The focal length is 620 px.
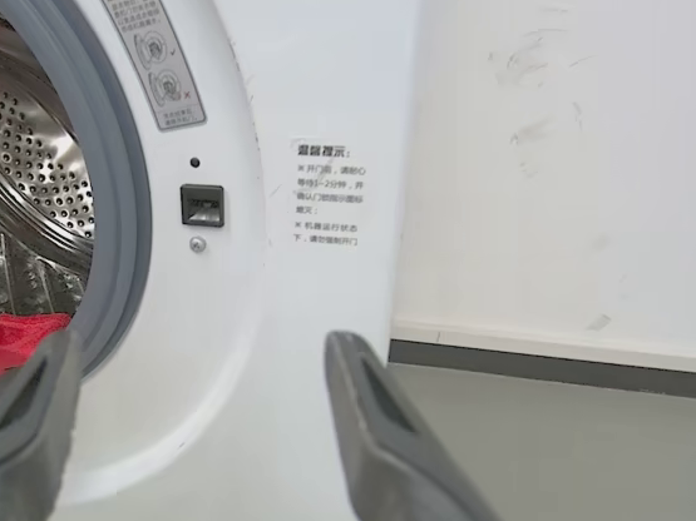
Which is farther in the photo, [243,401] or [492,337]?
[492,337]

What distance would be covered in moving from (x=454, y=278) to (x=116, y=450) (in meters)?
0.659

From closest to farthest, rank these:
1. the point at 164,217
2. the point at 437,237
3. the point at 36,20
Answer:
the point at 36,20 → the point at 164,217 → the point at 437,237

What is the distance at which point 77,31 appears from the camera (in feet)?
0.925

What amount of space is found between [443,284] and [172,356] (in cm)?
66.5

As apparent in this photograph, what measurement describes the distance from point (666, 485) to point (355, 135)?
755 millimetres

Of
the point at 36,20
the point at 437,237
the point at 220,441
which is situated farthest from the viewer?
the point at 437,237

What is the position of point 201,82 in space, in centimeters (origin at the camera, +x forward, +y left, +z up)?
(28.8, 6.8, 8.4)

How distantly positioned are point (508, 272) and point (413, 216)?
158 millimetres

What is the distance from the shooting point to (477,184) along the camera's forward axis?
90.8cm

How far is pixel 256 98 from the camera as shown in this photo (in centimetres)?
27.0

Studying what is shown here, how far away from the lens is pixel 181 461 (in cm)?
36.9

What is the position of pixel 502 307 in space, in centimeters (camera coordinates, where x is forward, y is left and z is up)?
(97.9, -21.9, -7.1)

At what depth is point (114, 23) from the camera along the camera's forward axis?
0.917ft

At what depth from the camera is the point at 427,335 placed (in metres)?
1.015

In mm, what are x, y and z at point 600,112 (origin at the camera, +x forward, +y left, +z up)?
(851, -296, 178)

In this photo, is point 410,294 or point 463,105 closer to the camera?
point 463,105

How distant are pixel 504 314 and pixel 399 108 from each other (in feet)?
2.485

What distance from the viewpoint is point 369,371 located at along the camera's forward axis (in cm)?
10.1

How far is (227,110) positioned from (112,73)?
6.2cm

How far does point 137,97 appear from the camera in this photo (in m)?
0.294

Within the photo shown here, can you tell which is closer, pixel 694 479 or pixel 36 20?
pixel 36 20

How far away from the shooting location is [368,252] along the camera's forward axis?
29.7 cm
